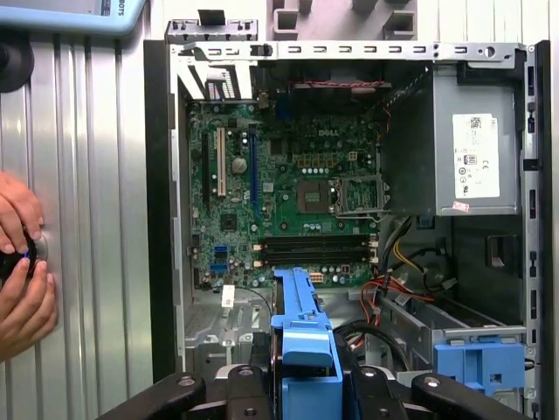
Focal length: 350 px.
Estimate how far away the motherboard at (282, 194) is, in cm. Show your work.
Actual span ≈ 24.6 cm
Endpoints: (191, 196), (384, 193)
Span in the image = √((384 − 191)² + (196 − 193)²) = 193 px
Depth = focal length × actual span ÷ span in the image = 350 × 24.6 ÷ 193 = 44.6 cm
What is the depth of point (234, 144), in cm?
44.6
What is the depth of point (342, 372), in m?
0.12
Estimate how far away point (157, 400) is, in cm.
9.4
